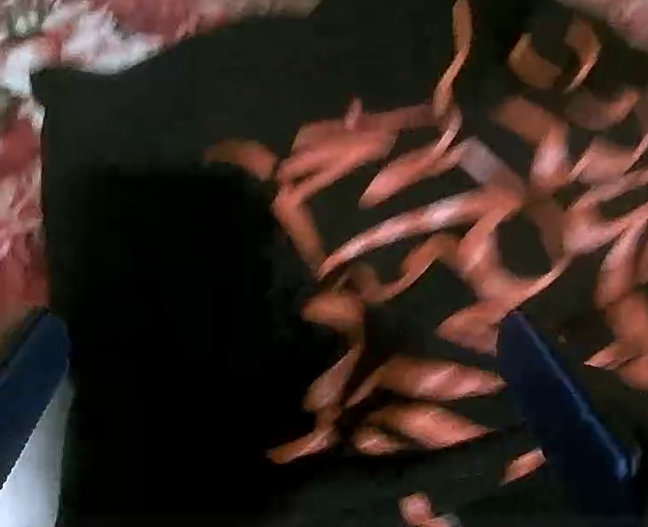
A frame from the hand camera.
camera to the surface at [495, 453] distance pls
Options: 42.2 centimetres | 9.1 centimetres | 19.6 centimetres | 90.9 centimetres
Answer: 19.6 centimetres
Check: the surface at [398, 446] nearer than 12 centimetres to camera?
Options: Yes | No
Answer: No
Depth estimate for the surface at [355, 296], please.
Options: 50.1 centimetres | 21.0 centimetres | 32.5 centimetres | 77.3 centimetres
Answer: 21.0 centimetres
What is the distance between the camera and the surface at [41, 270]?
Options: 42.1 centimetres | 22.8 centimetres
Answer: 22.8 centimetres
The surface at [366, 290] is it farther from camera than the surface at [255, 69]?
Options: No | Yes
Answer: No
How far away from the viewer does the surface at [402, 34] sit?
Options: 66.2 centimetres | 15.5 centimetres | 32.0 centimetres | 7.5 centimetres
Answer: 32.0 centimetres
